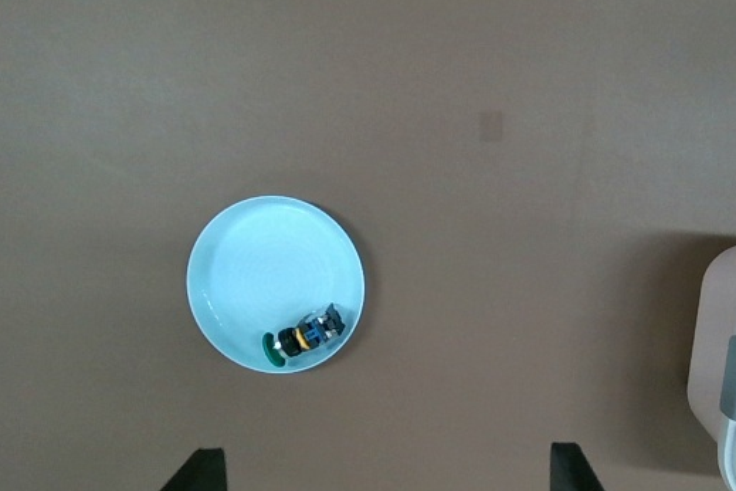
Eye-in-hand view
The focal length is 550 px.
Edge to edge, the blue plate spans 185mm.
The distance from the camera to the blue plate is 576mm.
